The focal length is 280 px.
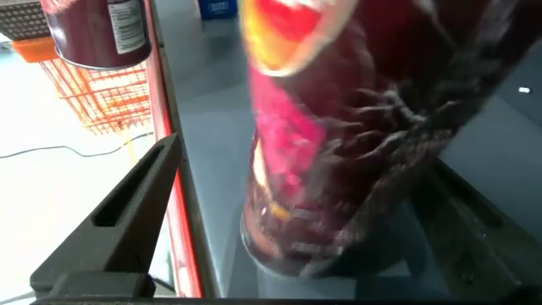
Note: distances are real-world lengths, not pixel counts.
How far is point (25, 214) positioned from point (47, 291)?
1.468 meters

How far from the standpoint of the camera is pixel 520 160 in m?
0.214

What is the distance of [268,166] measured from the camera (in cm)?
9.1

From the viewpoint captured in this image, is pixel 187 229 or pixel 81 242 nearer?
pixel 81 242

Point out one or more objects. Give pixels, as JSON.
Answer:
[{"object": "orange cart basket", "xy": [101, 93]}]

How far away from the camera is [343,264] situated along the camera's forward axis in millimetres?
168

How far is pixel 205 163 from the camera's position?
0.686 feet

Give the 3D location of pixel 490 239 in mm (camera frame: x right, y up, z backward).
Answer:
(57, -23, -73)

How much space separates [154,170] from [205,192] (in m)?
0.101

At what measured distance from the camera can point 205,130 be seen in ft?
0.753

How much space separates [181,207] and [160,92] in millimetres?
126

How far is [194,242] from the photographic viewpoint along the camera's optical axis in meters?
0.173

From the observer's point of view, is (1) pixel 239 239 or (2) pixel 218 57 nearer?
(1) pixel 239 239

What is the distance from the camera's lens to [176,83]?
10.45 inches

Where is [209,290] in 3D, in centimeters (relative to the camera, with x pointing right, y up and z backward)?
(-3.6, -7.8, -15.7)

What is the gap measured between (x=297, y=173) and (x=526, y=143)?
23.9 cm

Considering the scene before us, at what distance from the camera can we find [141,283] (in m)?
0.062

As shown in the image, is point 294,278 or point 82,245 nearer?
point 82,245
